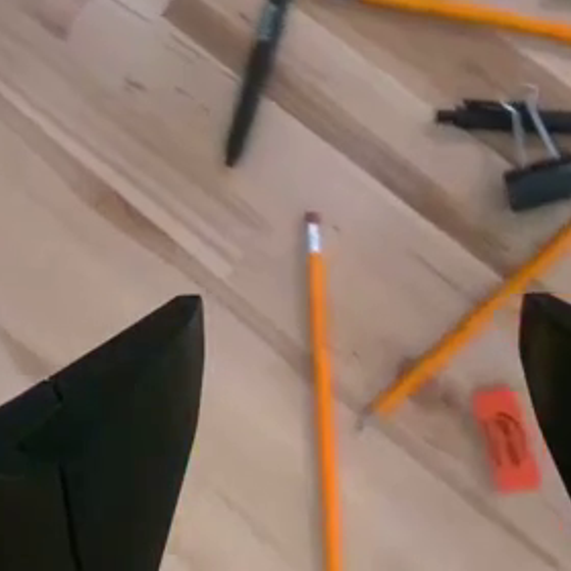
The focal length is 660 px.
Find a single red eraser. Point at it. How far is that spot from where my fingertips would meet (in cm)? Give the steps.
Where the fingertips would meet: pixel (374, 318), depth ~ 10.9 cm
Single red eraser: pixel (504, 437), depth ~ 30.3 cm
Ahead = object depth - fingertip depth = 30.3 - 10.9 = 19.4 cm
Right of the fingertips ~ 7.9 cm
Down from the fingertips ~ 8.8 cm
Distance = sqrt(ahead**2 + right**2 + down**2) = sqrt(19.4**2 + 7.9**2 + 8.8**2) = 22.7 cm
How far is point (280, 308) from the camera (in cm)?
32.8
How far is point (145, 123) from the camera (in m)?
0.342
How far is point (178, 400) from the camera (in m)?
0.089
